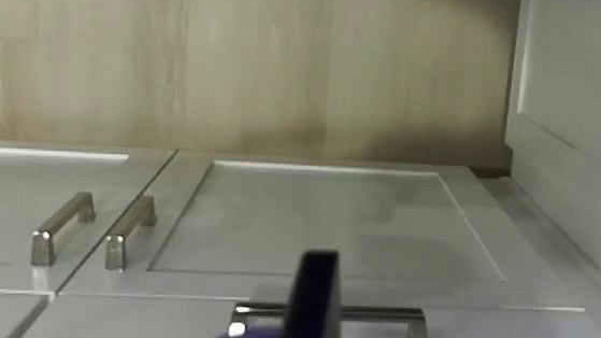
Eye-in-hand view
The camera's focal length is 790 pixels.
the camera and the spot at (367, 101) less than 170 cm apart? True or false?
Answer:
true
